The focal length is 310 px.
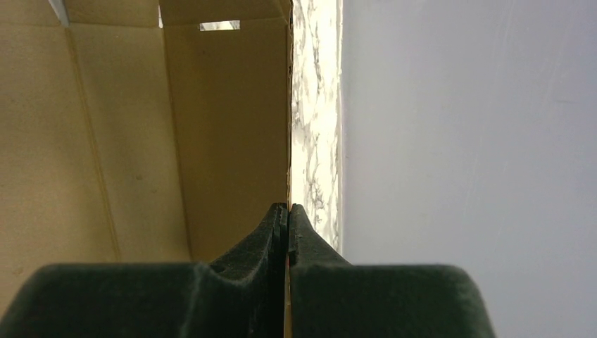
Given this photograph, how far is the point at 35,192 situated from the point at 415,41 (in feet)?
1.611

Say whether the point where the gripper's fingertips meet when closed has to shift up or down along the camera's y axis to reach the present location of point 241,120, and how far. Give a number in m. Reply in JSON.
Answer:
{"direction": "up", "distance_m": 0.047}

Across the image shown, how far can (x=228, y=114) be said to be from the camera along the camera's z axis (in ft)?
0.580

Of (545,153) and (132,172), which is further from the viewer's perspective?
(545,153)

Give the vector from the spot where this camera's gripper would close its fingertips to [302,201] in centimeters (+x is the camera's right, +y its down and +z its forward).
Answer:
(0.8, 2.8, 33.0)

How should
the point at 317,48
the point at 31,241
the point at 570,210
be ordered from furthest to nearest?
1. the point at 570,210
2. the point at 317,48
3. the point at 31,241

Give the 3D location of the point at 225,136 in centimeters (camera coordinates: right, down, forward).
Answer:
(-4.4, -2.0, 18.2)

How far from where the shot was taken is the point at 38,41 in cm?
15.1

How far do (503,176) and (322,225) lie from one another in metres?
0.317

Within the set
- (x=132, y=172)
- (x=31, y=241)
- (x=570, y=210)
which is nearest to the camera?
(x=31, y=241)

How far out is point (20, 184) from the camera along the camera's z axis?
15.2 centimetres

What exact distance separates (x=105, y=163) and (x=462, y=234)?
593 millimetres

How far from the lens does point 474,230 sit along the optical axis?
0.561 m

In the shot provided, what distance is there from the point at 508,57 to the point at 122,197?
0.494m

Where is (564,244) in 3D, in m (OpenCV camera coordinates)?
(0.432, 0.121, 0.493)

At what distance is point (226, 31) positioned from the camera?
0.161 m

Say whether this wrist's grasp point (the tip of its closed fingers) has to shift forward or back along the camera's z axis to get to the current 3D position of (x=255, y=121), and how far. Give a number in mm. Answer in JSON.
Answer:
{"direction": "forward", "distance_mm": 20}

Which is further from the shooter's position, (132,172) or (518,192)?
(518,192)

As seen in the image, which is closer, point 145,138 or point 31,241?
point 31,241

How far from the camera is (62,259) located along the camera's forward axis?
0.570 ft

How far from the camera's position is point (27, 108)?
0.150m

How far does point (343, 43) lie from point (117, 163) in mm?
436

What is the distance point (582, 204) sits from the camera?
1.494 feet

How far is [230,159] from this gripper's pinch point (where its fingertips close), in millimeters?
58

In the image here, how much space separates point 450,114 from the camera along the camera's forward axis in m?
0.491

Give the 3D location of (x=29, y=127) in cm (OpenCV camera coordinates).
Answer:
(-13.6, -2.2, 15.2)
